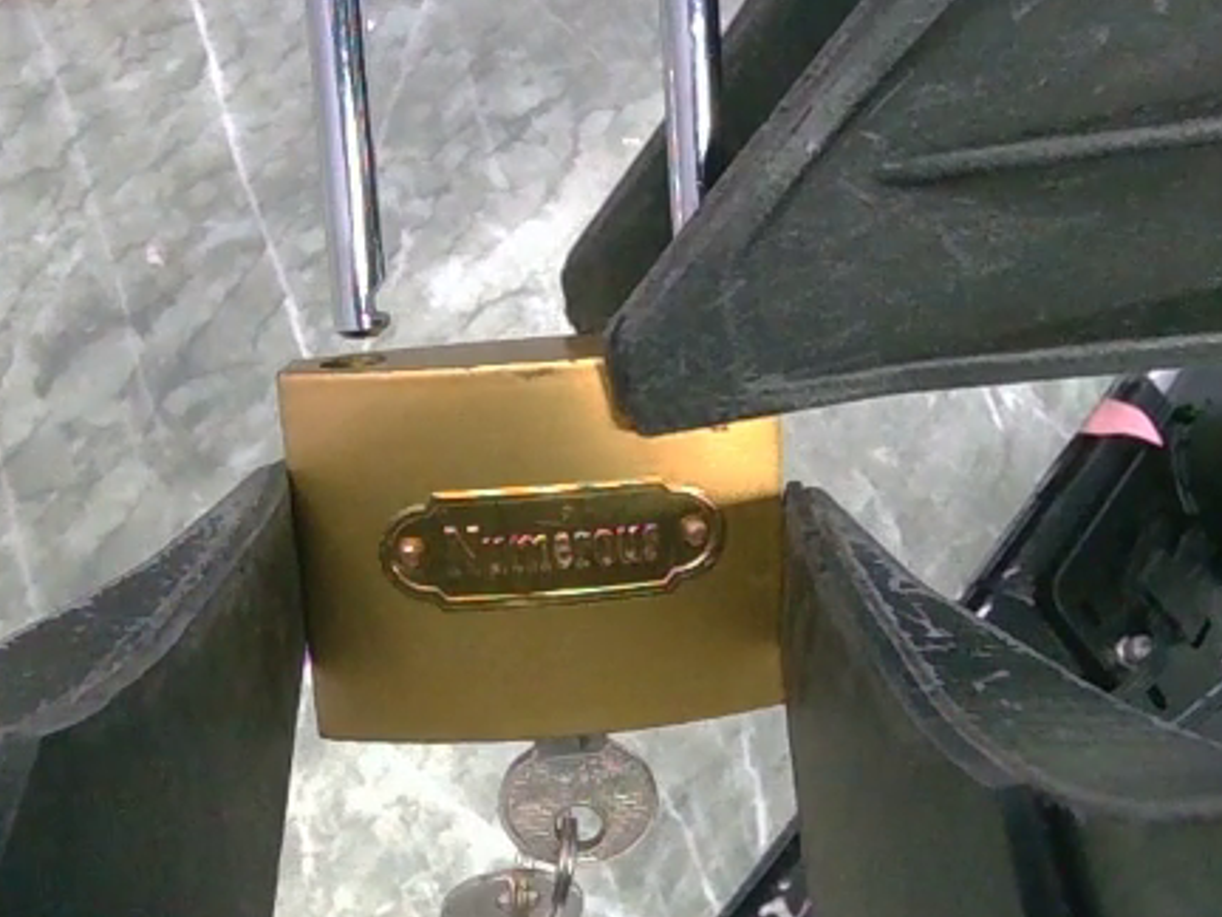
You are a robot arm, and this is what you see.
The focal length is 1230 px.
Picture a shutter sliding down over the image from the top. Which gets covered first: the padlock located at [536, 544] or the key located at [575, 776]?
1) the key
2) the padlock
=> 2
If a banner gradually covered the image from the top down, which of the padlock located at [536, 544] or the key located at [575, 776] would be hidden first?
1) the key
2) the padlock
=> 2
